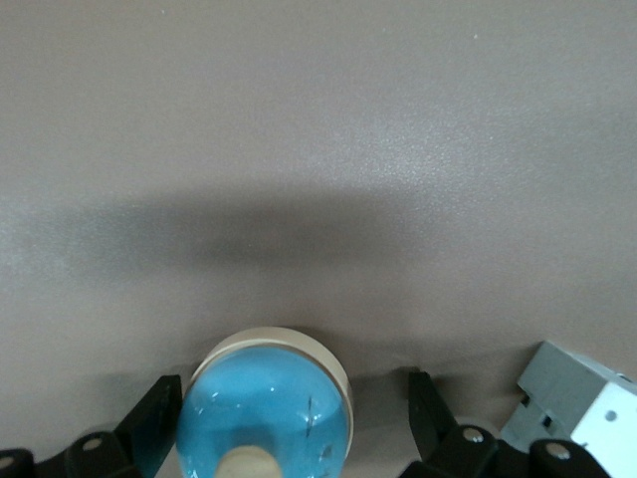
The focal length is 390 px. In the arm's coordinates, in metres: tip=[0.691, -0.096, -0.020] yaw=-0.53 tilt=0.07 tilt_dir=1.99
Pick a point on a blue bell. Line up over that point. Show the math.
Blue bell: pixel (265, 397)
Spot straight below the gripper: (295, 380)
Gap right in the picture ≈ -0.004 m
Gap up in the picture ≈ 0.016 m (as if seen from straight overhead; perspective puts the point's pixel below the landing spot)
Picture right, in the arm's axes = (cos(yaw), sin(yaw)) = (cos(-0.53), sin(-0.53)) = (0.863, -0.506)
Picture up, in the arm's axes = (-sin(yaw), cos(yaw)) = (0.506, 0.863)
Move = gap right × picture right + gap up × picture up = -0.004 × (0.863, -0.506) + 0.016 × (0.506, 0.863) = (0.005, 0.016) m
Goal = tip + move = (0.691, -0.096) + (0.005, 0.016) = (0.696, -0.080) m
Length of the move = √(0.005² + 0.016²) = 0.017 m
Lined up to begin with (within 0.02 m)? 0.017 < 0.02, so yes
